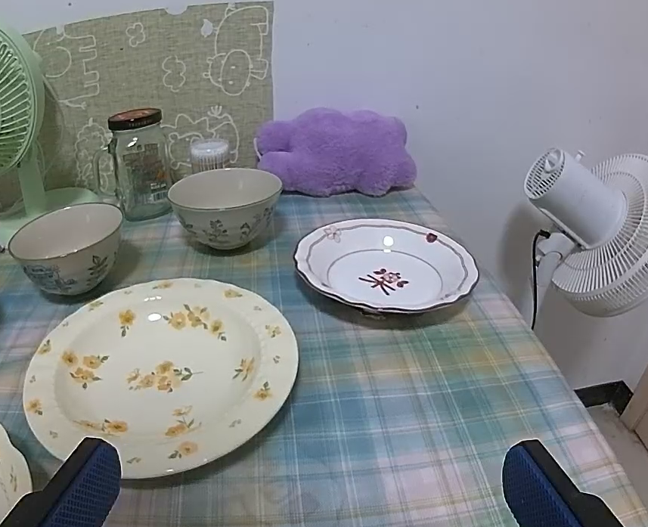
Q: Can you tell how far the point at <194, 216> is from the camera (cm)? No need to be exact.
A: Close to 45 cm.
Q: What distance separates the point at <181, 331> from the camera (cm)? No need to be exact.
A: The depth is 37 cm.
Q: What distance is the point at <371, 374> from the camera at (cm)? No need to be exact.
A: 35 cm from the camera.
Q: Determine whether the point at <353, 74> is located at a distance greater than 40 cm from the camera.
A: Yes.
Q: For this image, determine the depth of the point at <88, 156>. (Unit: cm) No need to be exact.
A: 66 cm.
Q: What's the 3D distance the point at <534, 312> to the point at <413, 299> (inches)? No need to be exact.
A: I'd say 16 in.
